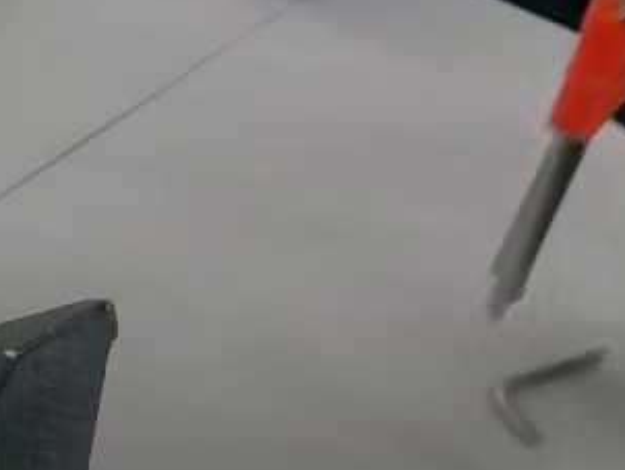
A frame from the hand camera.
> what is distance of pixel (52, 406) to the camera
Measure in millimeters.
81
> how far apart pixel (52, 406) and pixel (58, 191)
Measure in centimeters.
24.5
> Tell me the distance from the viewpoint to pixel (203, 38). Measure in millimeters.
458
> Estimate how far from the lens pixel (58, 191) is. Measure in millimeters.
313
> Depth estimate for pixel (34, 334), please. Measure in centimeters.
8.1
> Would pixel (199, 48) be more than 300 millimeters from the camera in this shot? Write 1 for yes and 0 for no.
1
